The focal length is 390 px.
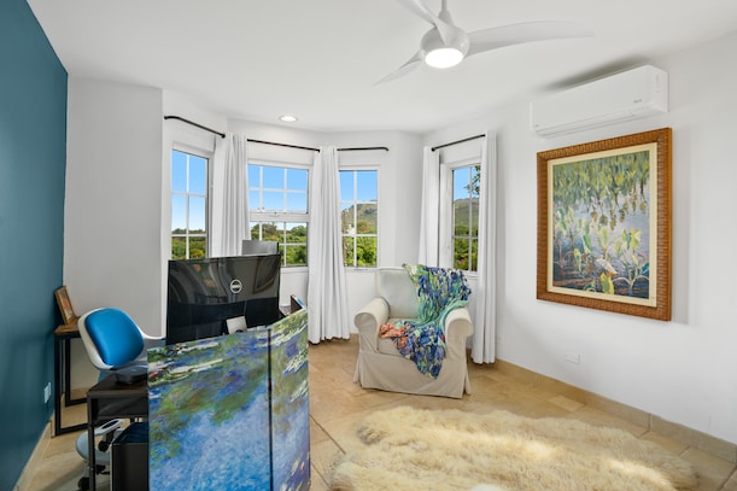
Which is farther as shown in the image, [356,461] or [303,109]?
[303,109]

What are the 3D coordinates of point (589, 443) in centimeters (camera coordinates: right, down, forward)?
(139, 125, 248)

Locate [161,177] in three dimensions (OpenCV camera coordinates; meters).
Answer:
(-1.74, -0.57, 3.22)

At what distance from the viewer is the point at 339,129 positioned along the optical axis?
4549 mm

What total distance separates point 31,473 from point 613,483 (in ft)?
10.2

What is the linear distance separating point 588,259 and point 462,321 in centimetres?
108

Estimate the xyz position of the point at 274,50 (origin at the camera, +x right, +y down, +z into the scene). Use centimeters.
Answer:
(-62, -129, 254)

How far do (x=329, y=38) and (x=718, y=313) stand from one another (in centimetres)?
292

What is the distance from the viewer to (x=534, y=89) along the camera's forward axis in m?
3.25

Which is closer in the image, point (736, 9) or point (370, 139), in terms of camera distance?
point (736, 9)

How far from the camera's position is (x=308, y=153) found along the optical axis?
15.1 feet

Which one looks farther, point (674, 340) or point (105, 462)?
point (674, 340)

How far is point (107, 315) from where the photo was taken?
205 cm

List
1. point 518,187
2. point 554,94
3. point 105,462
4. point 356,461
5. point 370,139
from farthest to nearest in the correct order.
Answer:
1. point 370,139
2. point 518,187
3. point 554,94
4. point 356,461
5. point 105,462

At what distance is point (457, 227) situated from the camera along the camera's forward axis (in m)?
4.36

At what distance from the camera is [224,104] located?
364cm

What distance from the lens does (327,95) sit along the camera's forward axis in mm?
3415

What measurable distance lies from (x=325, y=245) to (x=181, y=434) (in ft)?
10.4

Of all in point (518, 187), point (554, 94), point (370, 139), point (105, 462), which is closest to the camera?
point (105, 462)

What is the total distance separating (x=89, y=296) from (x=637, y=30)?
13.7ft

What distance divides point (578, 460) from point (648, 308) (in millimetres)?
1169

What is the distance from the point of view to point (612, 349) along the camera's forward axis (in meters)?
2.94

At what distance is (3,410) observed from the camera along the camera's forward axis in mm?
1778
